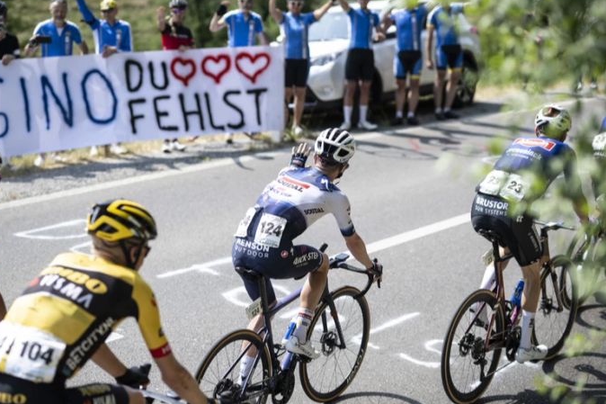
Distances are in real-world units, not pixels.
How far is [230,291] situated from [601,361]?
130 inches

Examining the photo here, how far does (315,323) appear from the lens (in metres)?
6.03

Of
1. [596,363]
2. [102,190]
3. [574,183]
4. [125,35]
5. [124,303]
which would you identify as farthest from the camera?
[125,35]

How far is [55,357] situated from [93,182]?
829cm

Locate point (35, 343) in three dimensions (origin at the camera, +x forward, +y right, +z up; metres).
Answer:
(3.54, -1.12, -0.59)

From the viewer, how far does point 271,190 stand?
583 centimetres

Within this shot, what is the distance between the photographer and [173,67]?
13.3 meters

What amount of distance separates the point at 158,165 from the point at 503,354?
673cm

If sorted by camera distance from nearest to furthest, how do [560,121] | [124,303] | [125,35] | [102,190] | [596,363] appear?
[124,303] → [560,121] → [596,363] → [102,190] → [125,35]

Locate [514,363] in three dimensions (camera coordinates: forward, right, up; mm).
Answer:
(7053, 1712, -1310)

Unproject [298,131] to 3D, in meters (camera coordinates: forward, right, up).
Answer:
(14.20, -0.07, 1.16)

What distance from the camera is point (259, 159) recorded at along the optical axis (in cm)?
1301

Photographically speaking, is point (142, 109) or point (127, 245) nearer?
point (127, 245)

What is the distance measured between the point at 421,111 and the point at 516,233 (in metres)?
11.2

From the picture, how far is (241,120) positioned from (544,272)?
7732mm

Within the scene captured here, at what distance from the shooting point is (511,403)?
6.41 m

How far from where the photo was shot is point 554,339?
725 centimetres

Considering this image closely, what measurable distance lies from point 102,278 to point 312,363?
2938 millimetres

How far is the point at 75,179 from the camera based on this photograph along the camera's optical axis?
1169 cm

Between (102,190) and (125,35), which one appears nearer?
(102,190)

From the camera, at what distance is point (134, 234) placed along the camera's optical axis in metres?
3.86

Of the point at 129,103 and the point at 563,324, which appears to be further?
the point at 129,103

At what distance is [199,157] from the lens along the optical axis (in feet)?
42.9
